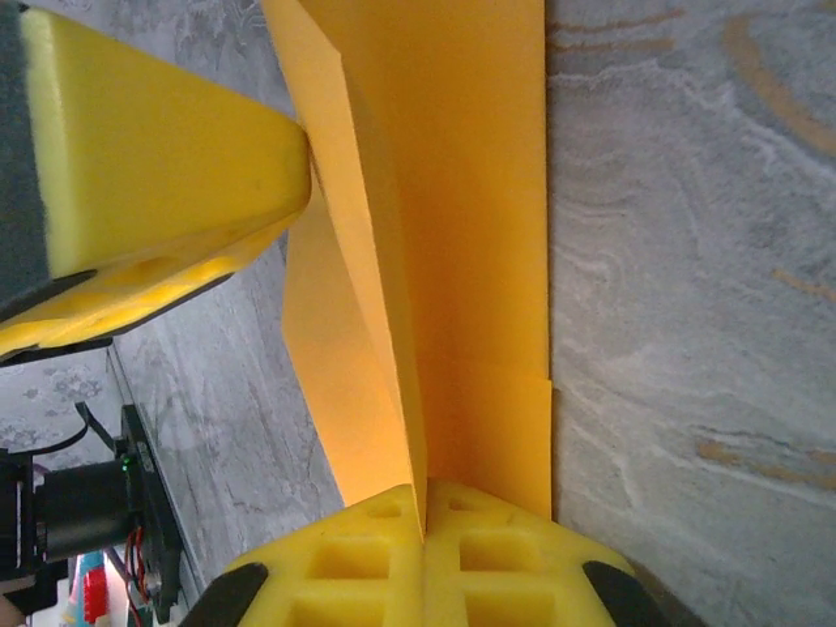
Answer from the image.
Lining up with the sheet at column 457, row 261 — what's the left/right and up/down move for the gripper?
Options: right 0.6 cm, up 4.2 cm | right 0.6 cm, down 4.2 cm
right 0.6 cm, up 4.2 cm
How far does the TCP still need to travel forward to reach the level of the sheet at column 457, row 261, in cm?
1.5 cm
